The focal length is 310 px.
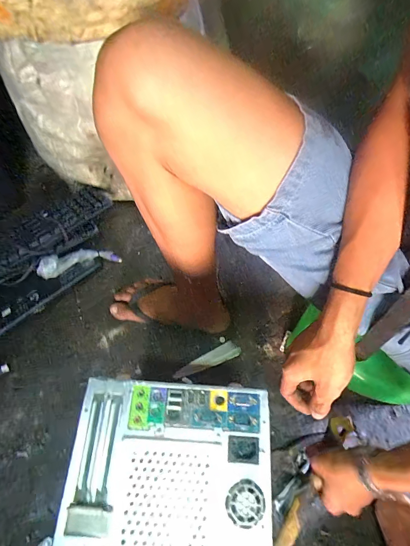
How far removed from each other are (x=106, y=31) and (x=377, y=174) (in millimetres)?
366

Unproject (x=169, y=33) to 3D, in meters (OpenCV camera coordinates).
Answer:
(-0.029, -0.198, 0.258)

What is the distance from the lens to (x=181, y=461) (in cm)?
31.1

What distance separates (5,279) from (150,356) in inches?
13.46

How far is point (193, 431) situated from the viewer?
1.057ft

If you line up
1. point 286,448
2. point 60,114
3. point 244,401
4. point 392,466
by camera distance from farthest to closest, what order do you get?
point 60,114
point 286,448
point 392,466
point 244,401

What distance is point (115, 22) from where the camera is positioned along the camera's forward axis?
389mm

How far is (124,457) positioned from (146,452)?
2.2 centimetres

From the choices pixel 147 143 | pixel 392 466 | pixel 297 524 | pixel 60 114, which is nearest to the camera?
pixel 147 143

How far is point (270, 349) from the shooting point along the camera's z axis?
0.64m

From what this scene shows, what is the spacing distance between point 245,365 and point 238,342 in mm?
46

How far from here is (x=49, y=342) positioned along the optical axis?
0.65 m

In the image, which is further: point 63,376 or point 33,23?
point 63,376

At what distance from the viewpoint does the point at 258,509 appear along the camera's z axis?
0.29 metres

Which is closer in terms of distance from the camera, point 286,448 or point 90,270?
point 286,448

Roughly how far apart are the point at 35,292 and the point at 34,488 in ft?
1.18

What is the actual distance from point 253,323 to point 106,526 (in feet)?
1.43

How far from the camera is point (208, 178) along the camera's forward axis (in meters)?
0.33

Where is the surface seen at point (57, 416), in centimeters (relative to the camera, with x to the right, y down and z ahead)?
(-27.8, 27.2, 59.2)

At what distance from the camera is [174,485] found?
30.3cm

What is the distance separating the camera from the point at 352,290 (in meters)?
0.33

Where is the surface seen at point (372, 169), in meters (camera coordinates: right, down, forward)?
(0.172, -0.106, 0.323)

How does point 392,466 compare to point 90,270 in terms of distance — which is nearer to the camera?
point 392,466
